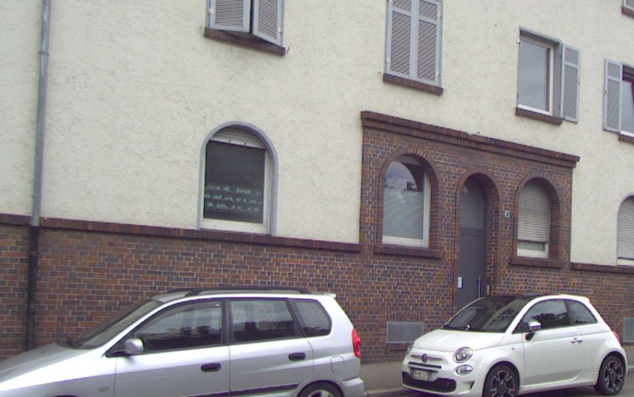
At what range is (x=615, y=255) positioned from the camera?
1563 cm

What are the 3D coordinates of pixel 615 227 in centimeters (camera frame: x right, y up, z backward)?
(754, -68, -1569)

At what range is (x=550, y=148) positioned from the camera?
46.7 feet

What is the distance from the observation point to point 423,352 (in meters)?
8.27

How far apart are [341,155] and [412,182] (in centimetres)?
264

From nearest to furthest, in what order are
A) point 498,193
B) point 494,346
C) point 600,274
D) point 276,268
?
point 494,346 < point 276,268 < point 498,193 < point 600,274

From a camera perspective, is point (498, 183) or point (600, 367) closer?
point (600, 367)

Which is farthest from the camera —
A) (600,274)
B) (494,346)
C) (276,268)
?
(600,274)

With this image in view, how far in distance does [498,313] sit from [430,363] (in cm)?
241

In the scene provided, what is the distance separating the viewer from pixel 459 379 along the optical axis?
785 cm

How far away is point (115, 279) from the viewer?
31.5 feet

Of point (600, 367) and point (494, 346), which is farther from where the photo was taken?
point (600, 367)

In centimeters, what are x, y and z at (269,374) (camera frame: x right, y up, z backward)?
(-47, -168, -619)

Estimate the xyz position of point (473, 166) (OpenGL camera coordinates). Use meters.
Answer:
(3.28, 0.64, -13.22)

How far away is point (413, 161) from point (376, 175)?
1669 mm

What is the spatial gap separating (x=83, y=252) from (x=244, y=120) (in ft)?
11.0

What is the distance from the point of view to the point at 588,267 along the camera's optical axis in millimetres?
14782

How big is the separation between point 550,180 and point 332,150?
18.5ft

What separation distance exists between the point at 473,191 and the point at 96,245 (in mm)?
7997

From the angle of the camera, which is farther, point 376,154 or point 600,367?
point 376,154

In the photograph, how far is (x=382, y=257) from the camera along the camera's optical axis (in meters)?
11.9

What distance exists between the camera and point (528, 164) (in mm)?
14027

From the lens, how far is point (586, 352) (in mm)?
8885
